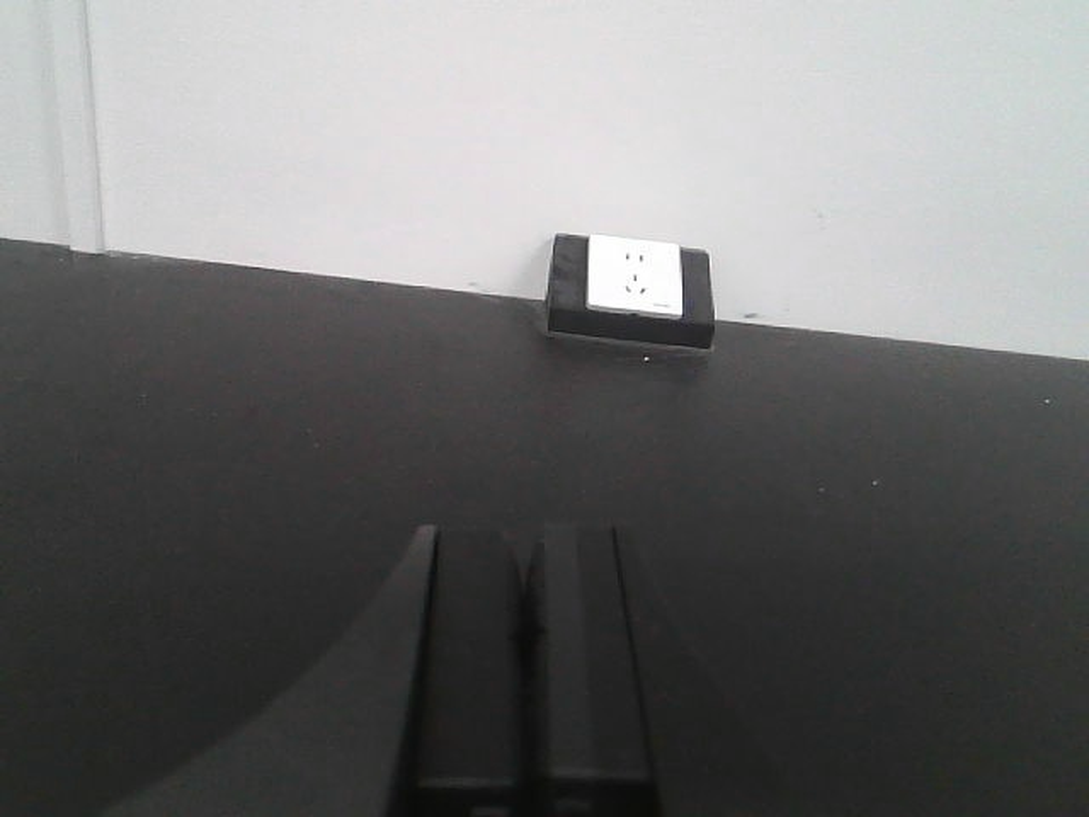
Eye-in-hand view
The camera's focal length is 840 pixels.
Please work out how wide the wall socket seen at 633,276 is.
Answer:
8.5 centimetres
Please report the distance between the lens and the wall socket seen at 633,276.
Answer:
75.3 centimetres
